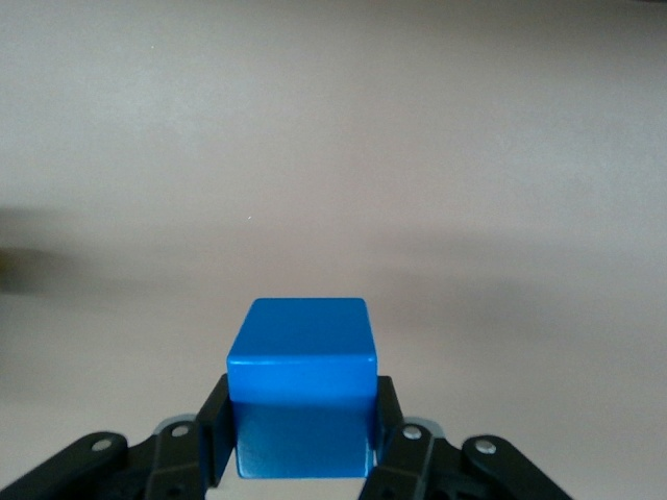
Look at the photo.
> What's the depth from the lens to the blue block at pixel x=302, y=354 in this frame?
The depth is 0.13 m.
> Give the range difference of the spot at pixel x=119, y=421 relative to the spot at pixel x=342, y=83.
Around 0.09 m deeper.
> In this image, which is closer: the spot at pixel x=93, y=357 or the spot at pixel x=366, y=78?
I'd say the spot at pixel x=366, y=78.
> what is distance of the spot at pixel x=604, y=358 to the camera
Maybe 0.52 m.
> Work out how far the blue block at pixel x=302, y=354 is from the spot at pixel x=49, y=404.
Somewhere around 0.57 m.
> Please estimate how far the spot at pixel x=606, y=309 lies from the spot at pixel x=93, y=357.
Roughly 0.66 m.
